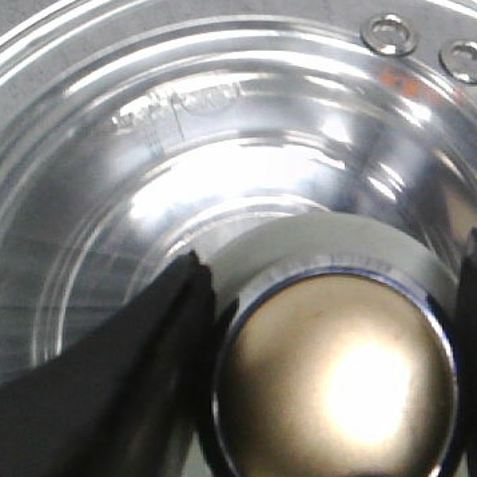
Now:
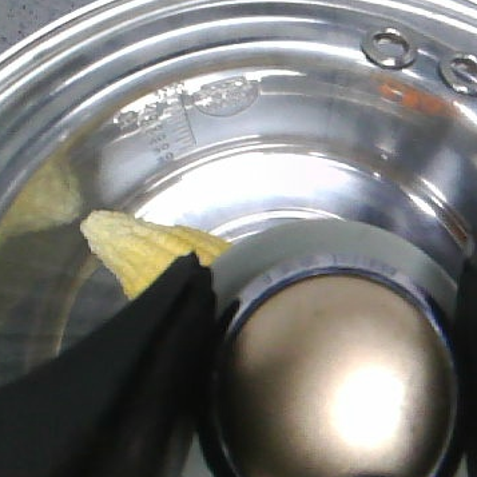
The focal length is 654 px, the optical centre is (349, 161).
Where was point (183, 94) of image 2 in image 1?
[173, 96]
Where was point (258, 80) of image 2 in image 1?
[243, 79]
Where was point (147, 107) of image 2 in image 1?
[141, 109]
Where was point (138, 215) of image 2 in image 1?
[132, 201]
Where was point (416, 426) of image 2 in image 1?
moved
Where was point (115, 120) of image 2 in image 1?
[114, 121]
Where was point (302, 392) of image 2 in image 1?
moved
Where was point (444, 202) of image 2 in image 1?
[410, 189]
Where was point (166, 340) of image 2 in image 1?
on the gripper
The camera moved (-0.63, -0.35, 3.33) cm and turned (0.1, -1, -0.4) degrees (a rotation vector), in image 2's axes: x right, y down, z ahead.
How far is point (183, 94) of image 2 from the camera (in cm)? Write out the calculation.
Match in image 1: (173, 96)
Lens distortion: small
Corrected for the turn = (173, 96) rotated by (-0.1, 1, 0.4) degrees = (186, 96)
Parallax in x = 186 - 183 = 3 px, too small to triangulate
Depth ≈ 25.9 cm
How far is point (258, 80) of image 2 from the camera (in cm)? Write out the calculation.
Match in image 1: (243, 79)
Lens distortion: small
Corrected for the turn = (243, 79) rotated by (-0.1, 1, 0.4) degrees = (255, 80)
Parallax in x = 255 - 258 = -3 px, too small to triangulate
Depth ≈ 26.3 cm
